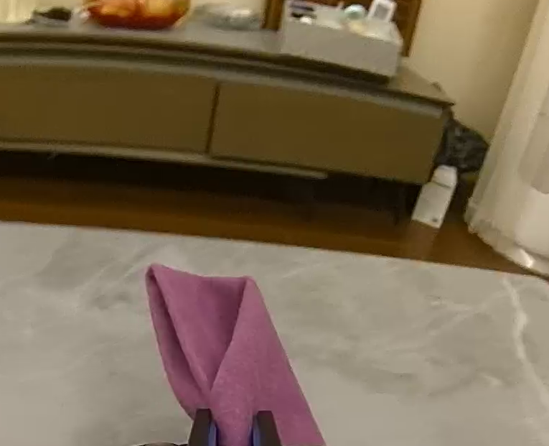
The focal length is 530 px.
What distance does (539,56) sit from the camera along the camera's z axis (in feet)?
4.50

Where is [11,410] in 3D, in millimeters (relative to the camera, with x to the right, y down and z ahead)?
(-142, 96, 250)

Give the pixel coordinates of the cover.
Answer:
[254, 369]

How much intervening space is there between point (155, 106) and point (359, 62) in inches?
19.76

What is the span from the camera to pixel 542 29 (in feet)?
4.43

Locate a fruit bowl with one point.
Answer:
(138,5)

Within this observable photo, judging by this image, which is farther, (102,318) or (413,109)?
(413,109)

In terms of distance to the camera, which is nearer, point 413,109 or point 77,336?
point 77,336

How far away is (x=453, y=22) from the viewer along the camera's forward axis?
5.063ft

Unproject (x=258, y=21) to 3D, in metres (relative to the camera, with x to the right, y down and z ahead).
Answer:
(-0.039, -0.591, 1.495)

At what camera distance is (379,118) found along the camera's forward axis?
1.28 m

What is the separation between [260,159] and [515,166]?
0.76 metres

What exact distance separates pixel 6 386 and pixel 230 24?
1392 millimetres

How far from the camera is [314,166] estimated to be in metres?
1.31

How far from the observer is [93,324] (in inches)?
12.90

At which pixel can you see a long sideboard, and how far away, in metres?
[102, 90], 1.152 metres

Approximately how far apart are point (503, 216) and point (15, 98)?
136.3 cm

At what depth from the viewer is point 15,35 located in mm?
1136

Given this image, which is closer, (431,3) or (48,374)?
(48,374)

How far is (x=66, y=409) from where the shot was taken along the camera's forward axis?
0.855 feet
